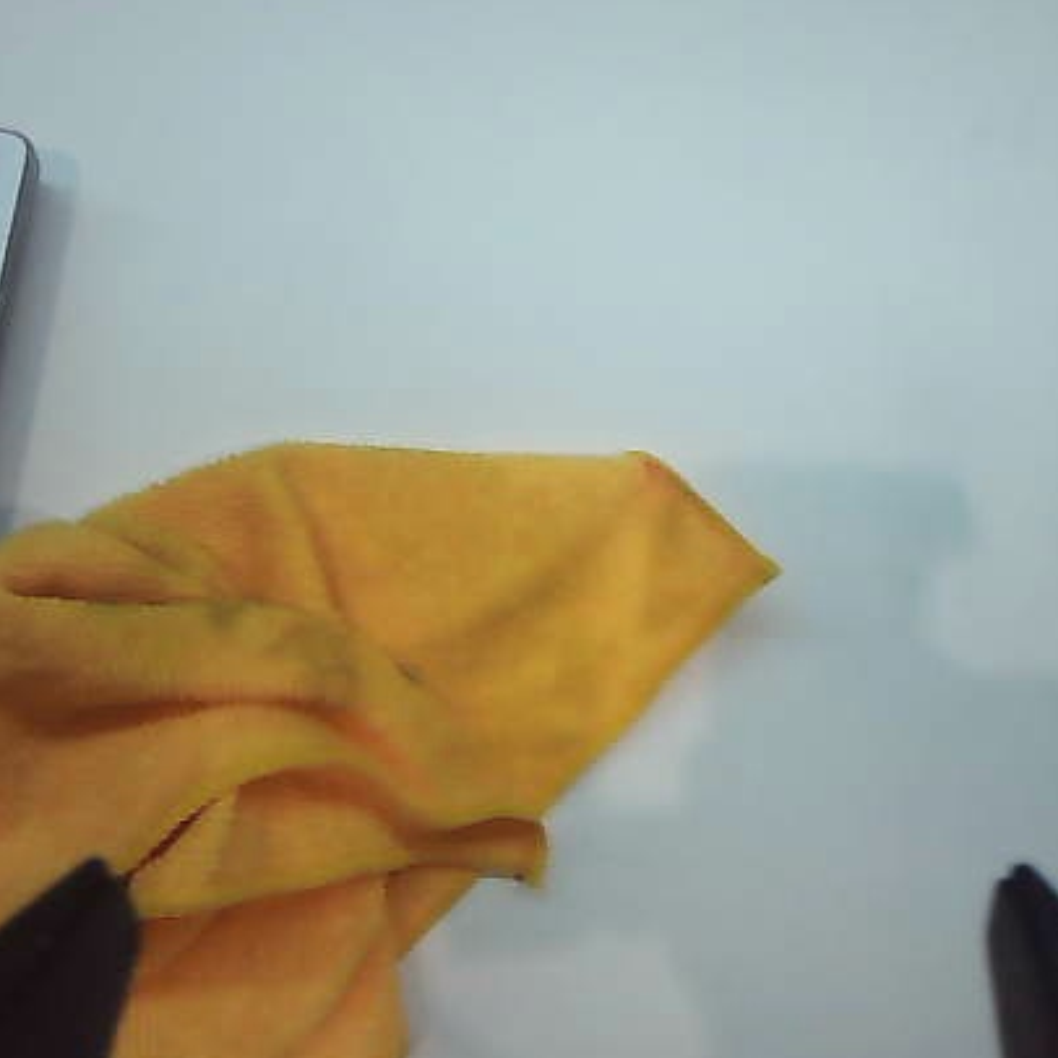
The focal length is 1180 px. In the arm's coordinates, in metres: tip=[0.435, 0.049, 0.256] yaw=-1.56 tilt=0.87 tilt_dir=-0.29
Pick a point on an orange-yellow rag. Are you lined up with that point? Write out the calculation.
Orange-yellow rag: at (303, 684)
Spot straight below the gripper: (367, 818)
Error right in the picture ≈ -0.017 m
Error up in the picture ≈ 0.028 m
Picture right, in the arm's axes = (cos(yaw), sin(yaw)) = (cos(-1.56), sin(-1.56)) = (0.011, -1.000)
Picture up, in the arm's axes = (-sin(yaw), cos(yaw)) = (1.000, 0.011)
Move = error right · picture right + error up · picture up = -0.017 · (0.011, -1.000) + 0.028 · (1.000, 0.011) = (0.028, 0.017) m
Goal = tip + move = (0.435, 0.049) + (0.028, 0.017) = (0.463, 0.066) m
Length of the move = √(0.028² + 0.017²) = 0.033 m
Lined up (within 0.02 m)? 0.033 ≥ 0.02, so no
